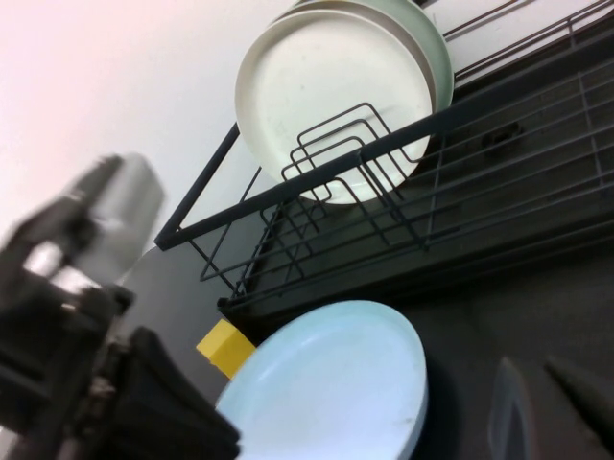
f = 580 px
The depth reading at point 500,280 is 42 cm.
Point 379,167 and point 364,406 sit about 22 cm from each other.
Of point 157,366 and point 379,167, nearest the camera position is point 157,366.
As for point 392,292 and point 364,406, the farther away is point 392,292.
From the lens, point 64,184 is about 92 cm away.
